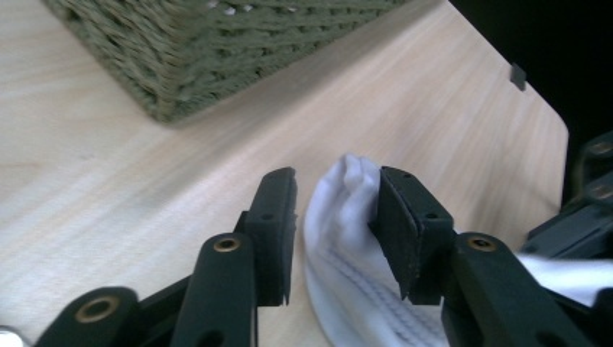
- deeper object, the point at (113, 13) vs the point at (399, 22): point at (399, 22)
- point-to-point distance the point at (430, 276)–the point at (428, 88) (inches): 8
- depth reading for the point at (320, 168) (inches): 7
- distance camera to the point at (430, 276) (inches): 3
